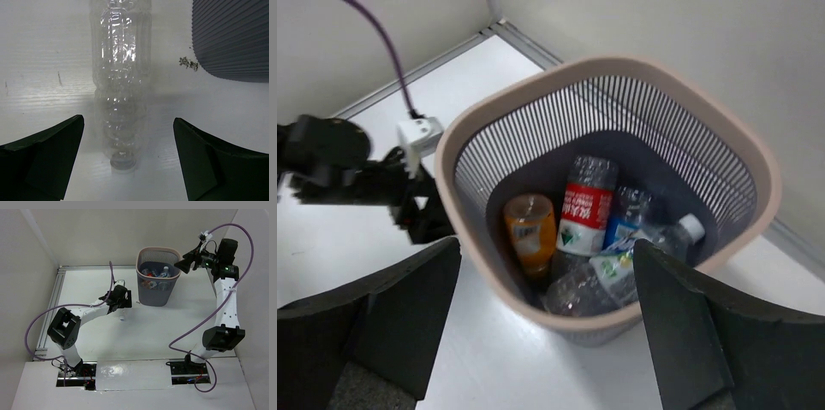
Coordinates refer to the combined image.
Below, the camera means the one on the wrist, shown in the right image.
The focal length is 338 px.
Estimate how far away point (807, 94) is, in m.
0.402
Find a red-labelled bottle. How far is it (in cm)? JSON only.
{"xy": [587, 213], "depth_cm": 42.3}
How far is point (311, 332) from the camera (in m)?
0.061
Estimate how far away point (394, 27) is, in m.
0.807
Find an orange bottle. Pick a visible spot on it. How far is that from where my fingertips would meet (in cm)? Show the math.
Where the fingertips would meet: at (545, 245), depth ≈ 14.9 cm
Orange bottle: at (530, 229), depth ≈ 41.5 cm
Forward = object depth - fingertip depth = 41.5 - 14.9 = 26.6 cm
Right of the fingertips ≈ -2.8 cm
Down from the fingertips ≈ 1.4 cm
Distance = √(forward² + right² + down²) = √(26.6² + (-2.8)² + 1.4²) = 26.8 cm
